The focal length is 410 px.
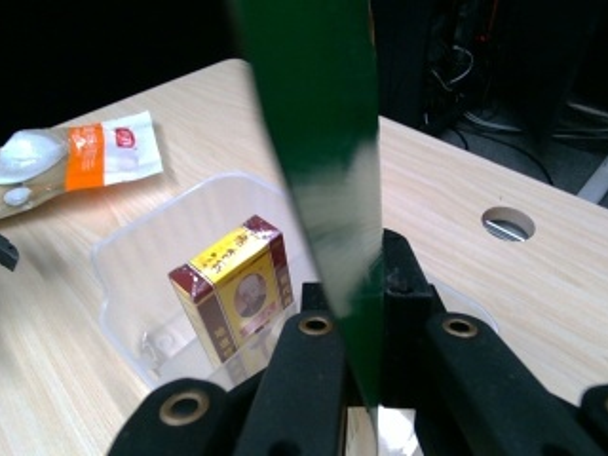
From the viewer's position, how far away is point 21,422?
0.955 feet

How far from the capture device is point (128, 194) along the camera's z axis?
1.528ft

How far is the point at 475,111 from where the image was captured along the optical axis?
172.6 cm

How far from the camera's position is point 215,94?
62.9 cm

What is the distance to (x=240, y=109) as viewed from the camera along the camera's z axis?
1.939 feet

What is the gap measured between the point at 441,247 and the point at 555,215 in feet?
0.417

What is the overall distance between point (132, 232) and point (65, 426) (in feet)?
0.457

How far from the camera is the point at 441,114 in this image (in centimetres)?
160.1

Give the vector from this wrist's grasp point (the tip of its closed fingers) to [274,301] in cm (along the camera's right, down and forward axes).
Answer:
(-3.1, 3.8, 13.8)

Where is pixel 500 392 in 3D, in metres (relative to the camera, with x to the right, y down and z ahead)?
(0.026, 0.022, 0.054)

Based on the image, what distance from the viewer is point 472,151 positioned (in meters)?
1.623

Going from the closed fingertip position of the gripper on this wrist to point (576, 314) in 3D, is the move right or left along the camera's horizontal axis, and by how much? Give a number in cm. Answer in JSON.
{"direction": "right", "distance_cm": 20.3}

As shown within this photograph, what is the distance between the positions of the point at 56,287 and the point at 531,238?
0.437m

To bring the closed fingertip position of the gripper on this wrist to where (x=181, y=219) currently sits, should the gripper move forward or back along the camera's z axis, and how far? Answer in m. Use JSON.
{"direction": "forward", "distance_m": 0.206}

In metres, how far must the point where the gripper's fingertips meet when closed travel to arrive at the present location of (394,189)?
0.343

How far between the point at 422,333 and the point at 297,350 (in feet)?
0.076

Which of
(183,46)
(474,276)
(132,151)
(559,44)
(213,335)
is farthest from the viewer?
(559,44)

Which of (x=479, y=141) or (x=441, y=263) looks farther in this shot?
(x=479, y=141)

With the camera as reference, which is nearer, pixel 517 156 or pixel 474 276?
pixel 474 276

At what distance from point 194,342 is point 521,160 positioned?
1582 millimetres

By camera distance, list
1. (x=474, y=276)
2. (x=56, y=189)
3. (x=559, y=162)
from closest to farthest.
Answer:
(x=474, y=276) < (x=56, y=189) < (x=559, y=162)

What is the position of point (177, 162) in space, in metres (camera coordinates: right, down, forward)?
(-0.152, -0.079, 0.506)

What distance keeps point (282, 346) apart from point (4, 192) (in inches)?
19.00

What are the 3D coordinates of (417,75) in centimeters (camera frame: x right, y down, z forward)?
(38.3, -51.7, 137.7)

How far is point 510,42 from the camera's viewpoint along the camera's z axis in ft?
5.118

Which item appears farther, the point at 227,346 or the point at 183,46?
the point at 183,46

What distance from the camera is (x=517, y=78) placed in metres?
1.569
